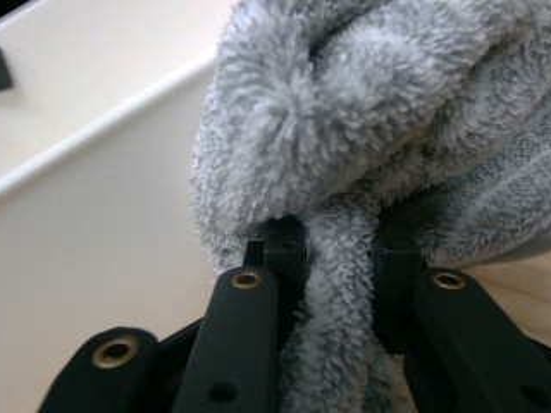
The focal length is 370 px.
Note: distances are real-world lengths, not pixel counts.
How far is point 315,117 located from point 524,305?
147 mm

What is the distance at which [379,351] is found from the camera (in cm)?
7.9

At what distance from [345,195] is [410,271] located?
23 millimetres

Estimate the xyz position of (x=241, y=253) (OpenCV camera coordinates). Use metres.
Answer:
(-0.008, 0.012, 0.096)

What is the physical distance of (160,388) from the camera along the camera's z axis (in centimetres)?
6.2

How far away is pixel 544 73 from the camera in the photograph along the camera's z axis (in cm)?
8.1

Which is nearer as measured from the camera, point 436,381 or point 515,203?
point 436,381

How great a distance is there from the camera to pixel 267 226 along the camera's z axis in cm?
8.5

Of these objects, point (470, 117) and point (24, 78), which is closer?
point (470, 117)

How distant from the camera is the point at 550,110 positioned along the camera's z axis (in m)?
0.088

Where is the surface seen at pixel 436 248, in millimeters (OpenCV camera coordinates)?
(43, 11, 98)

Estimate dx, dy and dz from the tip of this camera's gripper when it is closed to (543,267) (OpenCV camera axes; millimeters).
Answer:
(110, 20, 54)

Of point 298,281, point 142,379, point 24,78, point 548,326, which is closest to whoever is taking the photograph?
point 142,379

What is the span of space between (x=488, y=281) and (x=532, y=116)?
10.6 centimetres

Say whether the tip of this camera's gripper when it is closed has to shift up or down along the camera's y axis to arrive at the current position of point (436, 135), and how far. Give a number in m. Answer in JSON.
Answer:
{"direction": "up", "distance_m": 0.025}

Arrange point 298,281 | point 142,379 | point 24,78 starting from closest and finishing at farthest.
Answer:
point 142,379, point 298,281, point 24,78

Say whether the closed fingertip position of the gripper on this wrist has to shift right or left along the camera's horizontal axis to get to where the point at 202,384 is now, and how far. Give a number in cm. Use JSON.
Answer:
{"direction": "left", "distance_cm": 2.3}

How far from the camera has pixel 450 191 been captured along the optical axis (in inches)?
3.78

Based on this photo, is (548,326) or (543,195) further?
(548,326)

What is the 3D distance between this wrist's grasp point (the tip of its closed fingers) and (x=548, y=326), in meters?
0.117

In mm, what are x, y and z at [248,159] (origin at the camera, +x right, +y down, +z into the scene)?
(-6, -10, 79)

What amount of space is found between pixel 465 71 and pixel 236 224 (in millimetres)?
59

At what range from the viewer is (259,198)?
8.3 cm

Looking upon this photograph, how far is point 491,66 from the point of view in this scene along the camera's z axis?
0.262ft

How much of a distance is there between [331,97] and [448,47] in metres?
0.024

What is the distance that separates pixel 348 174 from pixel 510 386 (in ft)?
0.155

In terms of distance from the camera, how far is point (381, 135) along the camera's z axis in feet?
0.244
